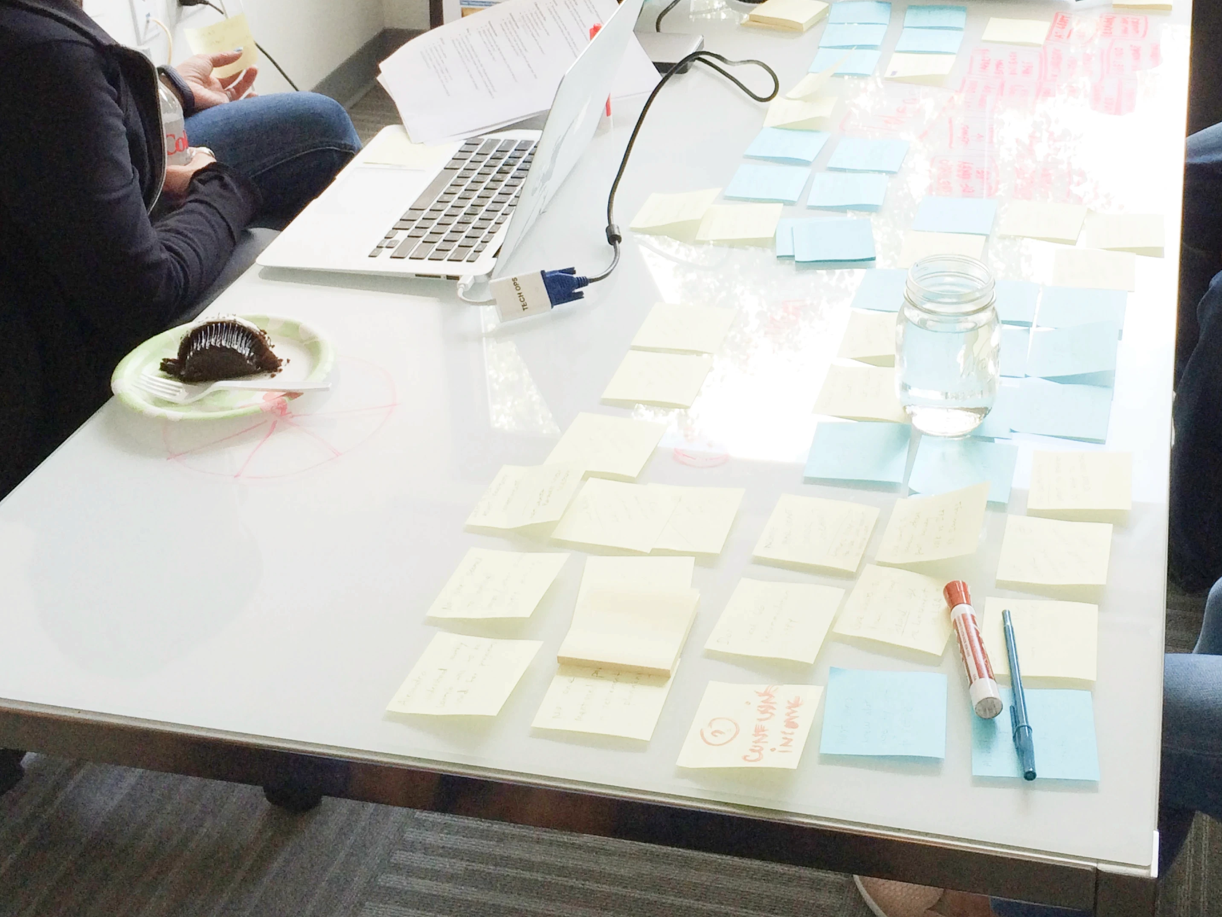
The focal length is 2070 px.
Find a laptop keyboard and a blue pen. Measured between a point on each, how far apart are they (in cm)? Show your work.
Laptop keyboard: pixel (461, 202), depth ≈ 181.0 cm
Blue pen: pixel (1018, 700), depth ≈ 126.1 cm
Offset in the image plane ≈ 53.3 cm
Depth offset = 181.0 - 126.1 = 54.9 cm
Straight-line distance = √(offset in the image plane² + depth offset²) = √(53.3² + 54.9²) = 76.5 cm
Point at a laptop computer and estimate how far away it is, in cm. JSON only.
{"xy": [459, 182], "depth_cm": 185.1}
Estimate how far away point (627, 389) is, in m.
1.540
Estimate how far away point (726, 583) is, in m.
1.363
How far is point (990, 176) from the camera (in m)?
1.851
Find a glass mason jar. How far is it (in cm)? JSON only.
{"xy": [948, 344], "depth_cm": 149.2}
